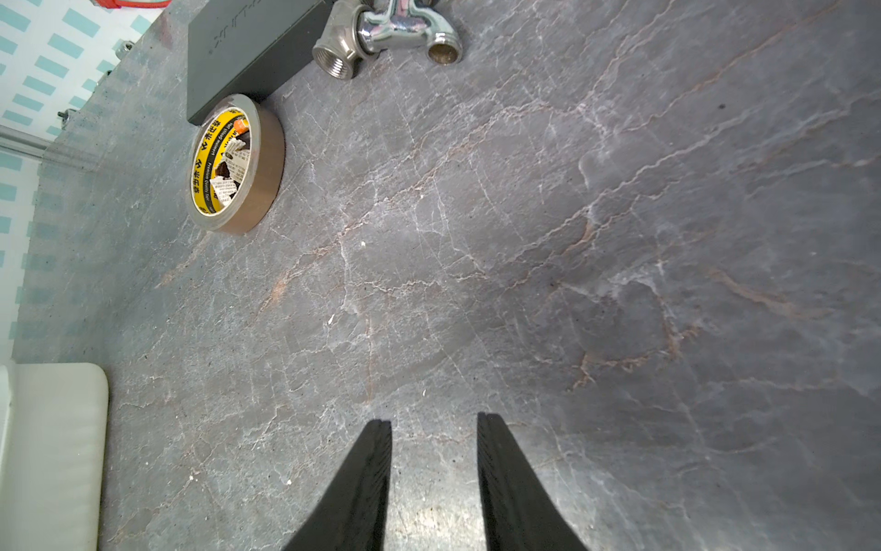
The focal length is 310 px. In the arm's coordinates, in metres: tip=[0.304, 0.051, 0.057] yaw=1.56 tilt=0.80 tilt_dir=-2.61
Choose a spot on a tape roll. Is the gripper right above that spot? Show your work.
Tape roll: at (234, 216)
Where the gripper would land: (487, 407)
Offset right in the picture ≈ -0.183 m
Offset up in the picture ≈ 0.106 m
Picture right, in the arm's axes = (cos(yaw), sin(yaw)) = (cos(1.56), sin(1.56)) = (0.011, 1.000)
Picture up, in the arm's axes = (-sin(yaw), cos(yaw)) = (-1.000, 0.011)
Move = offset right × picture right + offset up × picture up = -0.183 × (0.011, 1.000) + 0.106 × (-1.000, 0.011) = (-0.108, -0.182) m
Goal = tip + move = (0.304, 0.051) + (-0.108, -0.182) = (0.196, -0.131) m
Length of the move = √((-0.108)² + (-0.182)²) = 0.212 m
Lined up (within 0.02 m)? 0.212 ≥ 0.02, so no
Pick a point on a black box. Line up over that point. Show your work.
Black box: at (252, 39)
Where the gripper would land: (487, 407)
Offset right in the picture ≈ -0.170 m
Offset up in the picture ≈ 0.232 m
Picture right, in the arm's axes = (cos(yaw), sin(yaw)) = (cos(1.56), sin(1.56)) = (0.011, 1.000)
Picture up, in the arm's axes = (-sin(yaw), cos(yaw)) = (-1.000, 0.011)
Move = offset right × picture right + offset up × picture up = -0.170 × (0.011, 1.000) + 0.232 × (-1.000, 0.011) = (-0.234, -0.167) m
Goal = tip + move = (0.304, 0.051) + (-0.234, -0.167) = (0.070, -0.116) m
Length of the move = √((-0.234)² + (-0.167)²) = 0.287 m
Lined up before the move (within 0.02 m)? 0.287 ≥ 0.02, so no
